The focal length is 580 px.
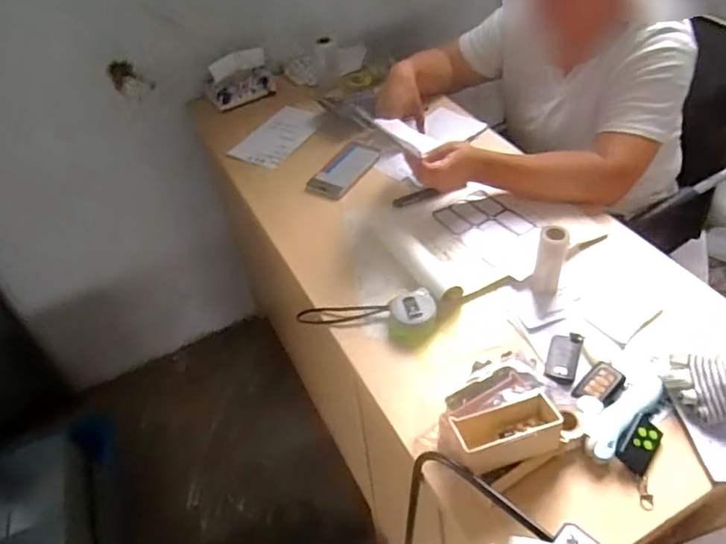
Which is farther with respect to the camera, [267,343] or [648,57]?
[267,343]

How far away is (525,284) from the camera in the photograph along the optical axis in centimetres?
82.1

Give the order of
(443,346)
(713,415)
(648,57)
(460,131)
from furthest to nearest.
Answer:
(460,131), (648,57), (443,346), (713,415)

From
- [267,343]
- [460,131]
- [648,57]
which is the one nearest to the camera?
[648,57]

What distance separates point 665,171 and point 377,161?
2.077ft

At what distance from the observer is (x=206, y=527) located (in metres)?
1.346

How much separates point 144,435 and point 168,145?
731mm

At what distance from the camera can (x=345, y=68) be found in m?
1.277

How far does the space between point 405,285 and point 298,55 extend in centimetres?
74.0

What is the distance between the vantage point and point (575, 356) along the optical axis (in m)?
0.735

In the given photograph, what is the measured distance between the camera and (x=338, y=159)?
1.070 metres

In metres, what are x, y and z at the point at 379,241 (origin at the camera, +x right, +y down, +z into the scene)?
(0.025, -0.046, 0.869)

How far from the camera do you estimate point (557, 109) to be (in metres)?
1.113

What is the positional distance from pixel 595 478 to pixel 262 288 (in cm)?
109.7

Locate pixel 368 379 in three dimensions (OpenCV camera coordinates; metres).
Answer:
(0.007, 0.139, 0.744)

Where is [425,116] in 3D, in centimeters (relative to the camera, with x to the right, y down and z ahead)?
(12.4, -30.9, 114.3)

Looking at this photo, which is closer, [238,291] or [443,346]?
[443,346]

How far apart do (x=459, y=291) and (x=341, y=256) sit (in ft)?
0.691

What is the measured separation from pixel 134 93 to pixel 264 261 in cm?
51.4

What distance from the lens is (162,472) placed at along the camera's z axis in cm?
141.1

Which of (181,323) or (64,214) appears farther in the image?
(181,323)

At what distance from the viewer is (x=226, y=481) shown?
140.9 centimetres

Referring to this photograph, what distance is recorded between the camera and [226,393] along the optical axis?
5.027 feet
